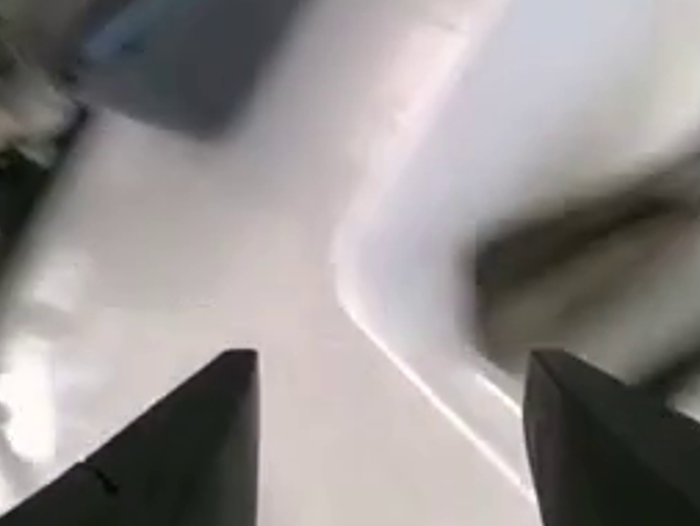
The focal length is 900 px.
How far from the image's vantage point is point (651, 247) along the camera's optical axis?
239 millimetres

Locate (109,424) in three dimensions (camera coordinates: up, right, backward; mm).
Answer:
(-82, -122, -455)

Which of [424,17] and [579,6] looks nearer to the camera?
[579,6]

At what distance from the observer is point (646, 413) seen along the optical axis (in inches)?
3.48

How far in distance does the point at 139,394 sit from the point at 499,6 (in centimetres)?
28.7

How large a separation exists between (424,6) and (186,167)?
161 millimetres

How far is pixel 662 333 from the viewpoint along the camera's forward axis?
240 mm

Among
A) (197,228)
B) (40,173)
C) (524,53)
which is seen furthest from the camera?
(40,173)

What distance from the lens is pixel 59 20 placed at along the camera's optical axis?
1.465 ft

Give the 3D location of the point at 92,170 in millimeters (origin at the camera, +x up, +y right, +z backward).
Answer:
(57, -159, -552)

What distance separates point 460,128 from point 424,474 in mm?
126

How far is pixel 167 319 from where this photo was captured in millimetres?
445

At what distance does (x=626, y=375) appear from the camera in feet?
0.783

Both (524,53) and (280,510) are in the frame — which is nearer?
(524,53)

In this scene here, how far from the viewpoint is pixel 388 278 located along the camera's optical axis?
0.825 ft

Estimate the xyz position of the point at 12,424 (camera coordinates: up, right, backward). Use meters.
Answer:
(-0.096, -0.201, -0.532)

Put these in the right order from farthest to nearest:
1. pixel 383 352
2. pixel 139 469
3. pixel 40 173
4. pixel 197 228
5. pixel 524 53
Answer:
pixel 40 173 > pixel 197 228 > pixel 383 352 > pixel 524 53 > pixel 139 469

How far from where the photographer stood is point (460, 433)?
303mm

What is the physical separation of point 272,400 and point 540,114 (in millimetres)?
180

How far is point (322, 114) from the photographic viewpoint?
0.404m

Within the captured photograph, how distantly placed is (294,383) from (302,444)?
0.026 metres

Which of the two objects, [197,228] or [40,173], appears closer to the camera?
[197,228]

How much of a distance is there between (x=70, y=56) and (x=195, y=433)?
386 millimetres
